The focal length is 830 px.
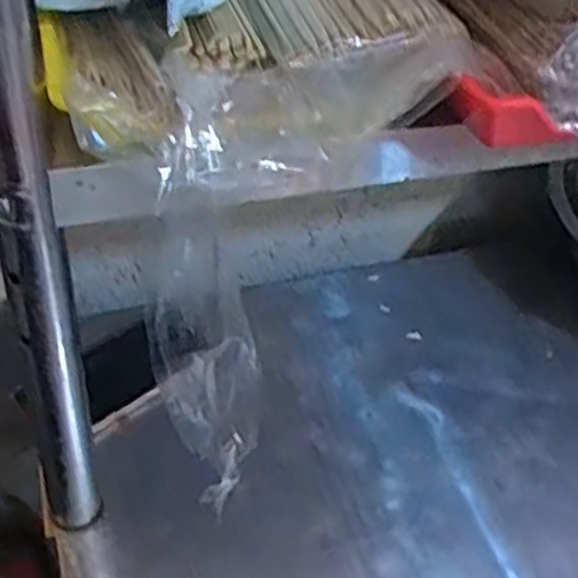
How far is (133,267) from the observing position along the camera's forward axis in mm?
813

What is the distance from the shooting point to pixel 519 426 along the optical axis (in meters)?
0.70

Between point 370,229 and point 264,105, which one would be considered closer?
point 264,105

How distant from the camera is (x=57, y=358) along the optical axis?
0.48 meters

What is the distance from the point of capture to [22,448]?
95.7cm

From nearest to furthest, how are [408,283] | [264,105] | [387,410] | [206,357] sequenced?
[264,105] < [206,357] < [387,410] < [408,283]

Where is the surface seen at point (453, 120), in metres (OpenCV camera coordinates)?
(0.088, -0.090, 0.438)

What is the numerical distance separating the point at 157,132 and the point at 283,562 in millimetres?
341

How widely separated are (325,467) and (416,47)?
1.202ft

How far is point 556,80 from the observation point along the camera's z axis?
39.7cm

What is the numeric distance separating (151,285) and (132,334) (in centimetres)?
12.6

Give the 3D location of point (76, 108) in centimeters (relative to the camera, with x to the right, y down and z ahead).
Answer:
(-9.2, -7.9, 36.0)

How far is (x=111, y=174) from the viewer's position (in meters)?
0.41

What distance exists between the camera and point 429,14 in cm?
41.3

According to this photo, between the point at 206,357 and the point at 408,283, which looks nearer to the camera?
the point at 206,357

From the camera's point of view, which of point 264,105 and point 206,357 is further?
point 206,357

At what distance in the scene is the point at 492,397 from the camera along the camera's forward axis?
2.373ft

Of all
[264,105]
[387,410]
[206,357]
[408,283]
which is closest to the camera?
[264,105]

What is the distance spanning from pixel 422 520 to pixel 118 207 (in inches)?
13.67

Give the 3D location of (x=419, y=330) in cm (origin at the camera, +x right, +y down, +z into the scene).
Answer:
(12.1, 3.7, 76.8)

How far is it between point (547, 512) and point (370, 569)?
0.15 metres

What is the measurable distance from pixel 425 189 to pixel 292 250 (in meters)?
0.16

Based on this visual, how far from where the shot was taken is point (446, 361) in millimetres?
749
